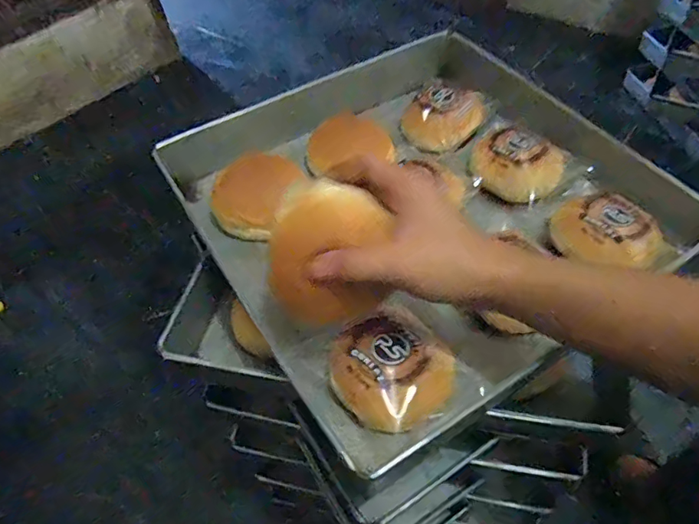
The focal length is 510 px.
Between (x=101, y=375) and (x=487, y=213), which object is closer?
(x=487, y=213)

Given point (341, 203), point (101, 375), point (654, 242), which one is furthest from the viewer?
point (101, 375)

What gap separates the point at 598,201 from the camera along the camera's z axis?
48.2cm

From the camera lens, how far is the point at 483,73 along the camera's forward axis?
0.654m

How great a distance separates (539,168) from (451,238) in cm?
24.1

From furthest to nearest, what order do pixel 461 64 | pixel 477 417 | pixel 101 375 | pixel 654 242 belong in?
pixel 101 375
pixel 461 64
pixel 654 242
pixel 477 417

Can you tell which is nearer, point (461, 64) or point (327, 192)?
point (327, 192)

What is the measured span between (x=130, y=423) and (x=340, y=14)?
0.683 m

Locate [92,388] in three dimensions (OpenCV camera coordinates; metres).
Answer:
(-0.398, 0.196, 0.809)

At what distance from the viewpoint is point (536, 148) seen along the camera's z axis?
52.5 centimetres

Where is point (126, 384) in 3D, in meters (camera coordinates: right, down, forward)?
(-0.357, 0.198, 0.836)

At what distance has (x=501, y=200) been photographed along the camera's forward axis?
54.5cm

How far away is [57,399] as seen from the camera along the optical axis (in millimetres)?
792

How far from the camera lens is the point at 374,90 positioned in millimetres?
721

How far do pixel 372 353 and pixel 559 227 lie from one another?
0.774ft

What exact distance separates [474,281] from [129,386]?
700 millimetres

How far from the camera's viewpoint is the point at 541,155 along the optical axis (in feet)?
1.723

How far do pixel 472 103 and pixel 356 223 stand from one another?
1.041 ft

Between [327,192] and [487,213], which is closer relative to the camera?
[327,192]

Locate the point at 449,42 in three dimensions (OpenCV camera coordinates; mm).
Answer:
(131, -287, 654)

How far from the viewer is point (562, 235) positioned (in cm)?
48.4

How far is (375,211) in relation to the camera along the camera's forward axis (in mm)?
356

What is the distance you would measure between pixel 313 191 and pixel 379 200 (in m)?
0.048
